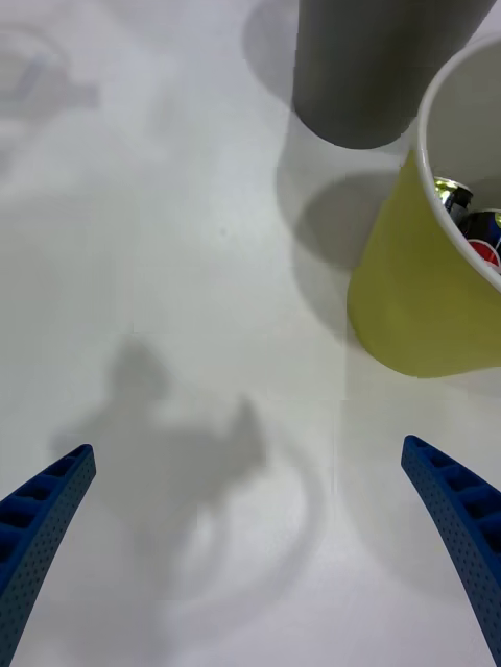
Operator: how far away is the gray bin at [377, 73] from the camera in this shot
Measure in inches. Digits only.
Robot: 15.2
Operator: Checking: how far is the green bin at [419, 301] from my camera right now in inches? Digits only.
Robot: 10.9
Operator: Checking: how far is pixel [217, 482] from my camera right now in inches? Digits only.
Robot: 14.8
